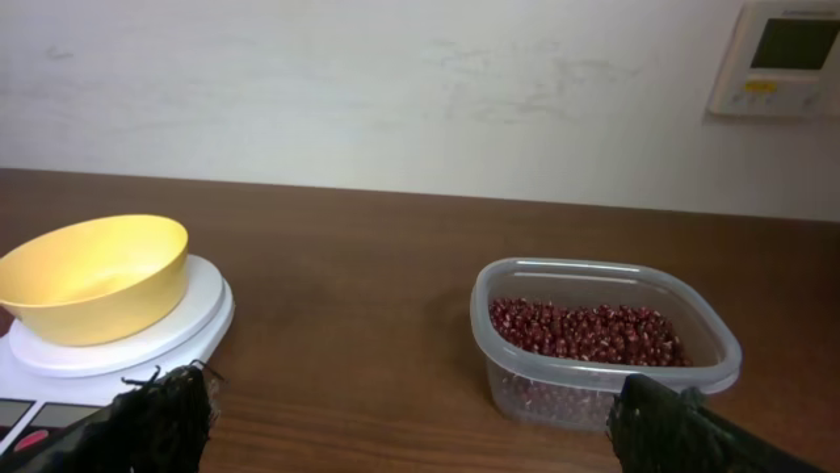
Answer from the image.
If the photo were rotated a quarter turn clockwise, would the scale at (x=59, y=380) end up nearer the top or bottom? Answer: top
A vertical line starts at the photo's centre and slides sideways. To reach a side edge without ever crossing the yellow bowl at (x=95, y=277), which way should it slide, right or left? Answer: right
